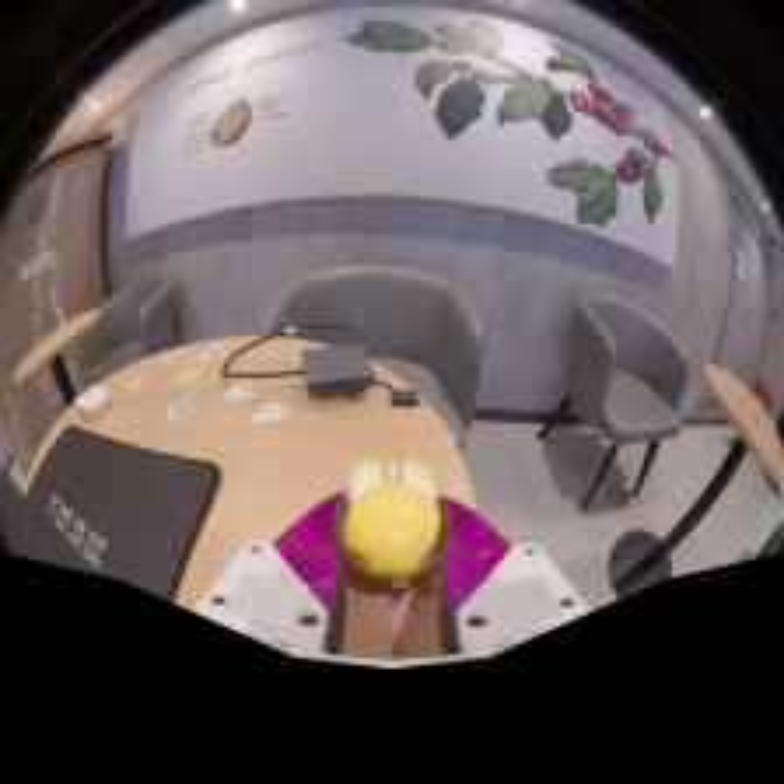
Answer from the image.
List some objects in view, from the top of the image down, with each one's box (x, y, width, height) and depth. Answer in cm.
- gray chair: [266, 266, 217, 178], 104.8 cm
- gray chair: [539, 294, 151, 214], 119.5 cm
- round wooden table: [28, 336, 448, 322], 29.4 cm
- sticker: [224, 382, 35, 20], 31.5 cm
- sticker: [168, 399, 24, 21], 28.5 cm
- sticker: [248, 402, 39, 22], 29.3 cm

